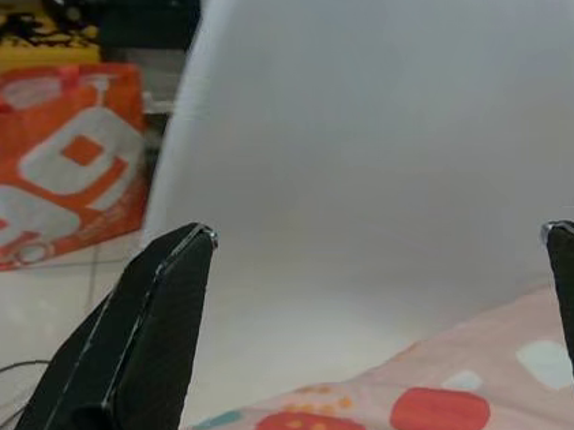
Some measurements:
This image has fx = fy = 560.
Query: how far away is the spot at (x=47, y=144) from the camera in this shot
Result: around 0.978 m
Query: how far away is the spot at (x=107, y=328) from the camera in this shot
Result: around 0.078 m
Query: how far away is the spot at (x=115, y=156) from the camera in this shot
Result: around 1.078 m
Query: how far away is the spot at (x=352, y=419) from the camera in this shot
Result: around 0.385 m
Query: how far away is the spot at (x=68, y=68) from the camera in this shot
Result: around 1.050 m
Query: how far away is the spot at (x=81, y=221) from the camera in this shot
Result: around 1.093 m
